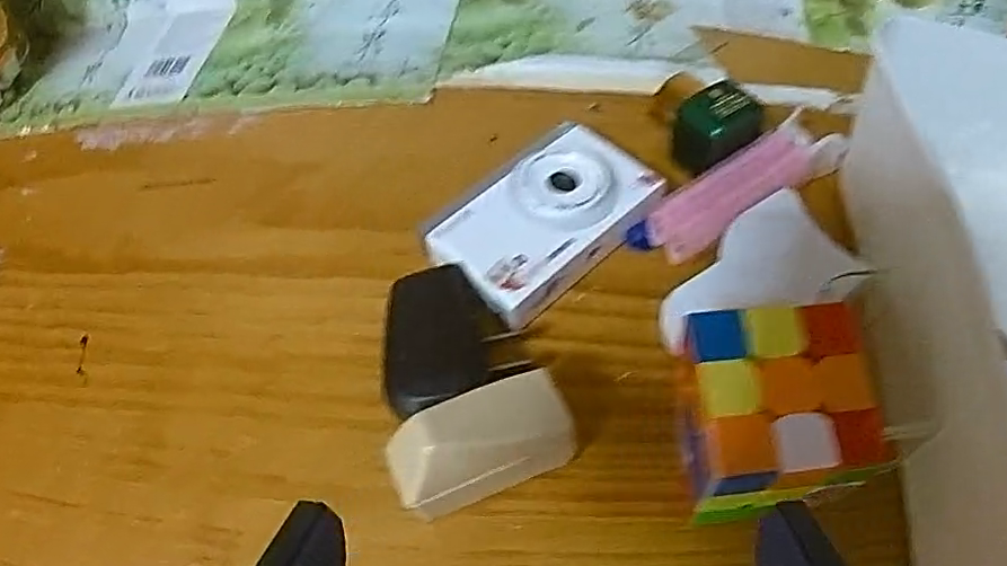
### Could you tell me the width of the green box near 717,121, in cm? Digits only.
3.2

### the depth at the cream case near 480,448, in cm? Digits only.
20.5

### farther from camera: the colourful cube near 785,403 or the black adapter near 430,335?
black adapter

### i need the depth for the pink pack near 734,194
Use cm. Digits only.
27.5

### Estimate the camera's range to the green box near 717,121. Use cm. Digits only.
27.6

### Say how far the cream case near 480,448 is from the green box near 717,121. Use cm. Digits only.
17.0

